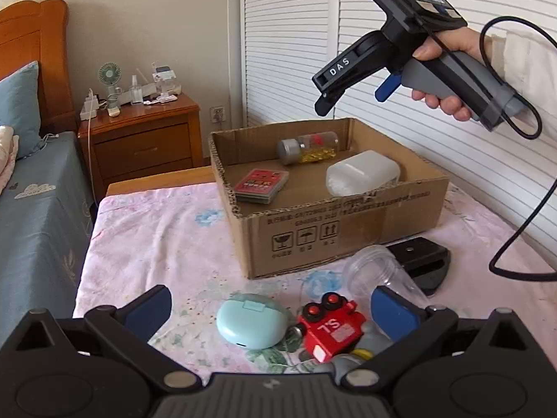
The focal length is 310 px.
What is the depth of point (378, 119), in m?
0.746
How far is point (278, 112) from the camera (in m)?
1.277
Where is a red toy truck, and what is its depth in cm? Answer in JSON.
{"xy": [331, 327], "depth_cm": 22.6}
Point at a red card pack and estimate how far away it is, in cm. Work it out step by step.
Position in the image: (260, 185)
Opposite edges: (237, 184), (281, 187)
Apparent span = √((281 − 237)² + (187 − 184)²) = 44 px
Physical span ≈ 5.8 cm
Distance from the camera = focal length × physical span ÷ apparent span = 310 × 5.8 ÷ 44 = 40.9 cm
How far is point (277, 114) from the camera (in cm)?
129.4
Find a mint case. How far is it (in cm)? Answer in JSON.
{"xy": [252, 325], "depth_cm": 24.0}
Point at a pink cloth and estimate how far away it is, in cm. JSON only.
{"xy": [158, 235], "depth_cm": 36.7}
